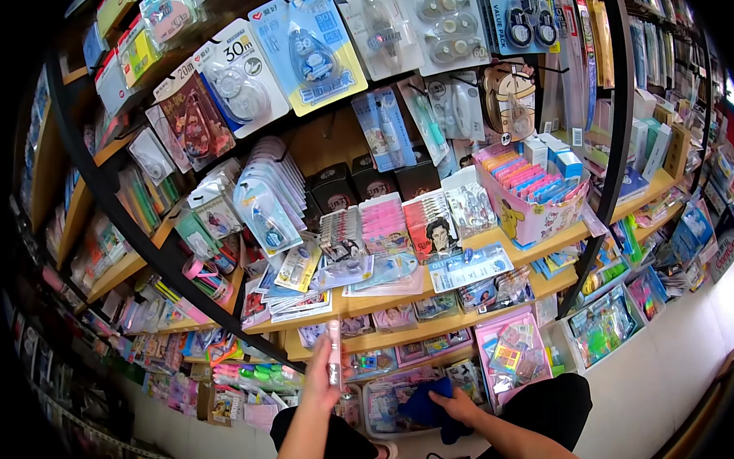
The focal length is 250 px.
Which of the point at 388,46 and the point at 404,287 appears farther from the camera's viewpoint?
the point at 404,287

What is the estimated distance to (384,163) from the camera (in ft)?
1.513

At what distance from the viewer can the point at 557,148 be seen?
1.232ft

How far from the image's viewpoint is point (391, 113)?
37.8cm

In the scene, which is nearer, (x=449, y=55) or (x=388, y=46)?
(x=388, y=46)

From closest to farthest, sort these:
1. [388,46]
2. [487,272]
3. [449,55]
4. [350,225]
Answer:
[388,46]
[449,55]
[487,272]
[350,225]

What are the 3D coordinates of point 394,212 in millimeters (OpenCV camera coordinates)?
(56, -34, 518)

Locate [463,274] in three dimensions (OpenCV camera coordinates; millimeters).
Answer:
(179, 83, 436)

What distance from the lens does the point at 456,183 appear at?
521 mm

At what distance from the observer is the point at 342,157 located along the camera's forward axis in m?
0.580

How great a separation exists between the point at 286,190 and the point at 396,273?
260 millimetres

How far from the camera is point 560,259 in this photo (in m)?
0.530

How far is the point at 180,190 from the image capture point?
0.503 m

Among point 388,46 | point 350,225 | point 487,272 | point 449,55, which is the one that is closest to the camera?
point 388,46

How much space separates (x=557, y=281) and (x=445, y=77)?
58.4 cm

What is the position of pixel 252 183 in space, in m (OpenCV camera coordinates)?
(-0.183, -0.072, 0.365)

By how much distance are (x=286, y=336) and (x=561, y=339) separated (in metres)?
0.986

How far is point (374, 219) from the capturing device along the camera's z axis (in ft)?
1.705

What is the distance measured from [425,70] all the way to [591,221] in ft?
1.508

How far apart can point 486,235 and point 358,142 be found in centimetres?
34.9

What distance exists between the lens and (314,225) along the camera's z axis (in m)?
0.596

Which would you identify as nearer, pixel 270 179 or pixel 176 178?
pixel 270 179

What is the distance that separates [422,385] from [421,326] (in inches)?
7.76
